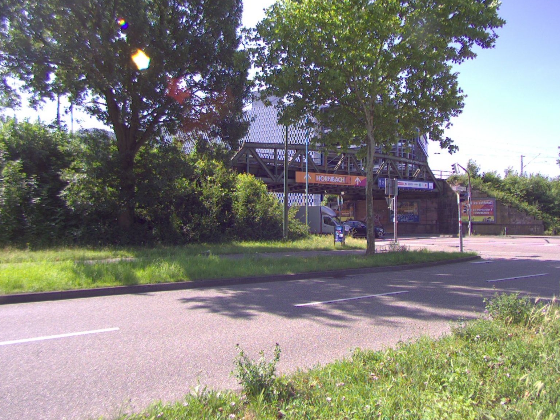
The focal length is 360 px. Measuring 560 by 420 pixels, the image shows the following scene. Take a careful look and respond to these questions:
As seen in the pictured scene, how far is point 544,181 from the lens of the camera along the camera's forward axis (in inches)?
1783

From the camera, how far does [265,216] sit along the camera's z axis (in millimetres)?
23203

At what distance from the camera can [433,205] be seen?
44680 millimetres

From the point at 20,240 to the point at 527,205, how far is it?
154 ft

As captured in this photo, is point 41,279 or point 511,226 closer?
point 41,279

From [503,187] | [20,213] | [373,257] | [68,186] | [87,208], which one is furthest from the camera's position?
[503,187]

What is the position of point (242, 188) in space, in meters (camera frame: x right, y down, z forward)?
(-2.37, -1.30, 22.43)

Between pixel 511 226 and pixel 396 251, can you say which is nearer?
pixel 396 251

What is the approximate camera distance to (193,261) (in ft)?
37.1

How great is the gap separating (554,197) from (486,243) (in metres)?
25.5

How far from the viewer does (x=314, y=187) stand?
43614 mm

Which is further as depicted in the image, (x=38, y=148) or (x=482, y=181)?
(x=482, y=181)

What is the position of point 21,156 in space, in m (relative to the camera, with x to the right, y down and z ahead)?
(-15.15, -3.02, 21.05)

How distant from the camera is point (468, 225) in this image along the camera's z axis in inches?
1414

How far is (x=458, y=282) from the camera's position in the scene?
883 cm

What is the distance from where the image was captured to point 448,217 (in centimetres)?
4379

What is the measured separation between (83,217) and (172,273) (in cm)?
1310

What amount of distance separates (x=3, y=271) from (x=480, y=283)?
438 inches

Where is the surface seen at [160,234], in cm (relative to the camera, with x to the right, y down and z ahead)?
(-686, 136, 2048)

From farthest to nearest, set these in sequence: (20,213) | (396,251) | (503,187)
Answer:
(503,187)
(20,213)
(396,251)

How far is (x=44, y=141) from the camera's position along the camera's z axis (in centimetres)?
2152

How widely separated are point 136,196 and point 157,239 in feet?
9.69

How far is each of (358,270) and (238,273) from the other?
399 cm
